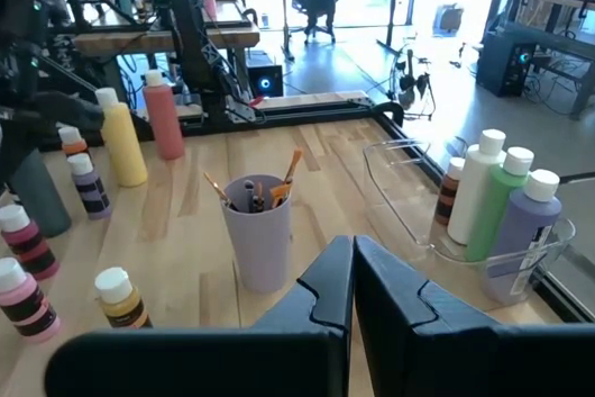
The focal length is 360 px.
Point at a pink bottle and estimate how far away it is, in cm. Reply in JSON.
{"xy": [20, 299], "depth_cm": 35.3}
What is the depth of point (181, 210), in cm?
57.4
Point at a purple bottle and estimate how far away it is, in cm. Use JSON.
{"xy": [88, 183], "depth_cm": 51.5}
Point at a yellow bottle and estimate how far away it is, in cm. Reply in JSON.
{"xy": [118, 128], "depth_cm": 57.0}
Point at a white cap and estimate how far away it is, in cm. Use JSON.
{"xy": [3, 273], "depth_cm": 33.7}
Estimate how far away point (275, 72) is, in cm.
241.6
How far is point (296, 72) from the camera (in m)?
3.606
